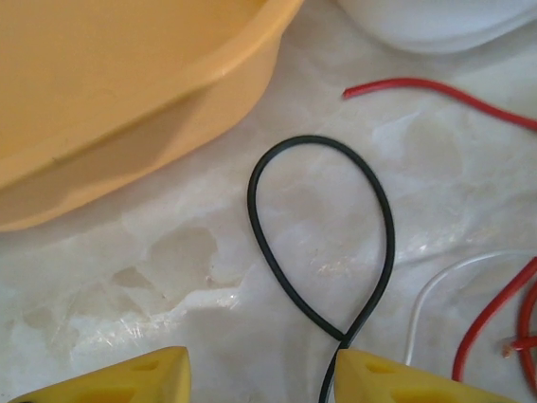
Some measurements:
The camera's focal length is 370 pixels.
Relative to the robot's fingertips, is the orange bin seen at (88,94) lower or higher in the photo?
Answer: Higher
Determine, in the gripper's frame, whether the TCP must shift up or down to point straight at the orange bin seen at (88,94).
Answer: Up
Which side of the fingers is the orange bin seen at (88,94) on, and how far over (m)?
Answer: 0.067 m to the left
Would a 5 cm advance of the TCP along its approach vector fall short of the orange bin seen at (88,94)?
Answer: Yes
